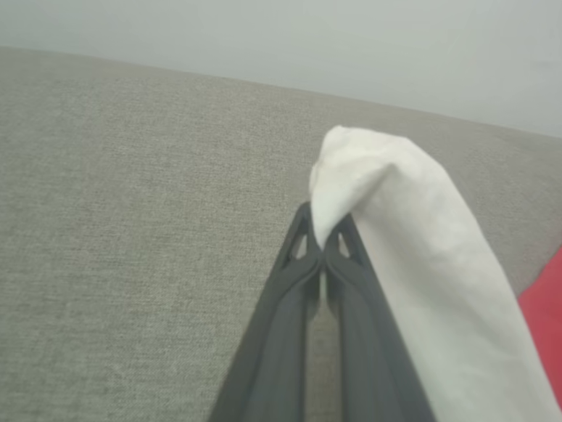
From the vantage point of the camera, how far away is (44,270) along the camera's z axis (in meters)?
0.192

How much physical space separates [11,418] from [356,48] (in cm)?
57.9

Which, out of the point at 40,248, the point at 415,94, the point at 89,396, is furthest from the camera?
the point at 415,94

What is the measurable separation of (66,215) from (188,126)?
0.122 metres

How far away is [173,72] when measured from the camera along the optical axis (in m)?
0.412

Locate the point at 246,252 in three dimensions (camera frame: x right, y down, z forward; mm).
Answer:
(-20, 24, 215)

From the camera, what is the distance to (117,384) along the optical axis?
16.3 cm

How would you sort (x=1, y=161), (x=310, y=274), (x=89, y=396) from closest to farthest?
(x=310, y=274), (x=89, y=396), (x=1, y=161)

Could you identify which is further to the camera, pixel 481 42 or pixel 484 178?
pixel 481 42

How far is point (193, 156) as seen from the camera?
27.4 cm

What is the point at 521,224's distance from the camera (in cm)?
27.4

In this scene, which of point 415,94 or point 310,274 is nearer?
point 310,274

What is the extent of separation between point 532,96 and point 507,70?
3.69 inches

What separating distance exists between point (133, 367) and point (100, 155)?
0.507 ft

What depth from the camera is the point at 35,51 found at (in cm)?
39.4

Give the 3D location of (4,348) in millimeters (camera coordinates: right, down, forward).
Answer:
(-116, 58, 166)

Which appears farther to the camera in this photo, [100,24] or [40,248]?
[100,24]

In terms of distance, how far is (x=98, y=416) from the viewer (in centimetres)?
15.4

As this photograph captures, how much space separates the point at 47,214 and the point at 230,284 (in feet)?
0.364

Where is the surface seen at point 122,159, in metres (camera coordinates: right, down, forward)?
(-0.108, -0.036, 0.261)

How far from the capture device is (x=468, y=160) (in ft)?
1.126

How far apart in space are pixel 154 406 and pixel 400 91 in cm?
60.1

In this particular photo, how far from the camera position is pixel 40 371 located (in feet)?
0.531
